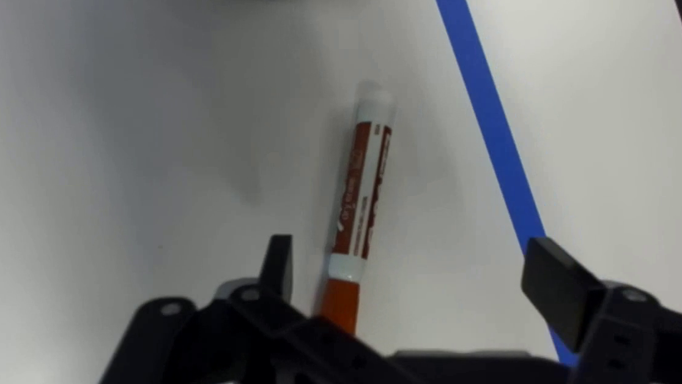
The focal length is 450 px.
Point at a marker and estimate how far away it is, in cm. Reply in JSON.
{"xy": [364, 189], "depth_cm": 20.9}
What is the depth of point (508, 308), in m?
0.257
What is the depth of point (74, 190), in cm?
17.0
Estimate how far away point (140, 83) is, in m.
0.185
